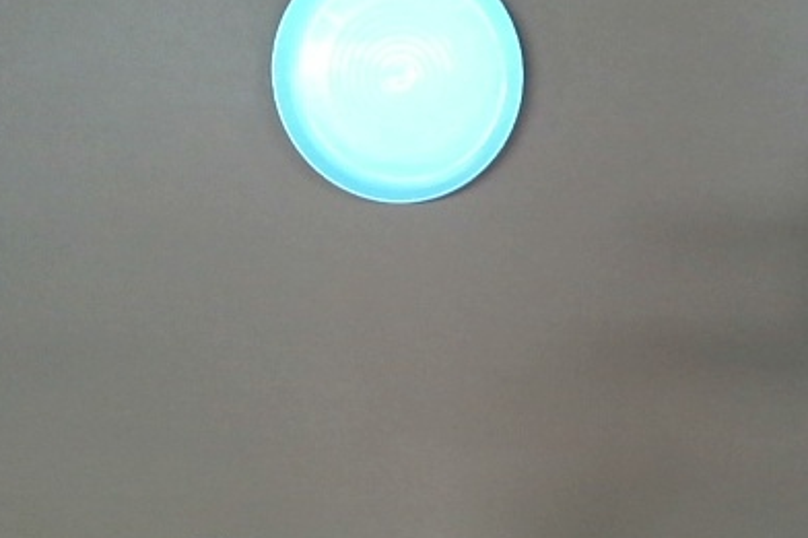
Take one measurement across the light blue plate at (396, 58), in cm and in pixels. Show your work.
True span ≈ 18.4 cm
Edges: (273, 72), (522, 72)
Span in pixels = 522 − 273 = 249 px
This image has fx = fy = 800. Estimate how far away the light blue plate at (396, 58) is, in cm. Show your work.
Depth = focal length × true span / span in pixels = 800 × 18.4 / 249 = 59.1 cm
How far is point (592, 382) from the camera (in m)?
0.65
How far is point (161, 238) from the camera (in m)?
0.63
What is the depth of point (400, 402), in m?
0.66
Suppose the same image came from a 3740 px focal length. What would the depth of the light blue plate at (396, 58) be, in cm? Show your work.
Depth = focal length × true span / span in pixels = 3740 × 18.4 / 249 = 276.4 cm
